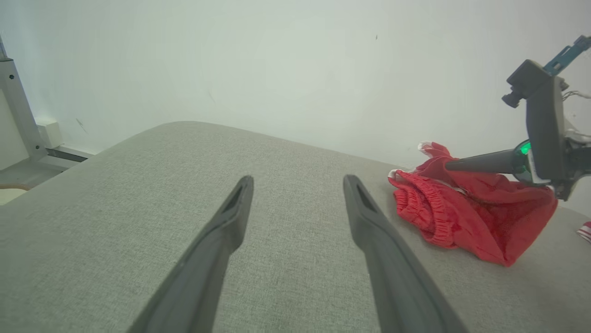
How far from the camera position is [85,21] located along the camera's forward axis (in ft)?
1.866

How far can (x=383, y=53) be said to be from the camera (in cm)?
53.1

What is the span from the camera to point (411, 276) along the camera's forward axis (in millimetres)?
60

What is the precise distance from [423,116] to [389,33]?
227mm

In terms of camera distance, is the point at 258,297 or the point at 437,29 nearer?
the point at 258,297

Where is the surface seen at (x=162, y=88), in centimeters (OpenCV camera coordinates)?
(-38.8, -25.1, 63.1)

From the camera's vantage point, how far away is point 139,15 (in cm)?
55.1

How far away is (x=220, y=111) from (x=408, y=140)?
54.3 cm

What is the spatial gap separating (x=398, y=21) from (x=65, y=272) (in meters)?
0.694

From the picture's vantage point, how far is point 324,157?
434 mm

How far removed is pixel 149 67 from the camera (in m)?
0.608

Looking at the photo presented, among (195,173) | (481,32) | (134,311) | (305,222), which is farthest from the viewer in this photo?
(481,32)

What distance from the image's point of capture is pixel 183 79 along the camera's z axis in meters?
0.613

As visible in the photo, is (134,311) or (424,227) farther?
(424,227)

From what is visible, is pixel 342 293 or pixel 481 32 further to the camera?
pixel 481 32

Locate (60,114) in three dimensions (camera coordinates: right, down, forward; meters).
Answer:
(-0.800, -0.206, 0.710)

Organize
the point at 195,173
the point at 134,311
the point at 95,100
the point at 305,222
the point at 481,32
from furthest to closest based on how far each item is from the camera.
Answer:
the point at 95,100 → the point at 481,32 → the point at 195,173 → the point at 305,222 → the point at 134,311

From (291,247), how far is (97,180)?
27.2 cm

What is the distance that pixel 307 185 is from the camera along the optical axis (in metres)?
0.331

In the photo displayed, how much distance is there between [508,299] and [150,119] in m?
0.879

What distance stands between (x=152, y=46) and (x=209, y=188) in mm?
540

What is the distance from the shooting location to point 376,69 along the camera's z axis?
54.8cm

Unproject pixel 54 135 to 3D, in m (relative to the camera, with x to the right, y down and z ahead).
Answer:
(-0.853, -0.137, 0.736)
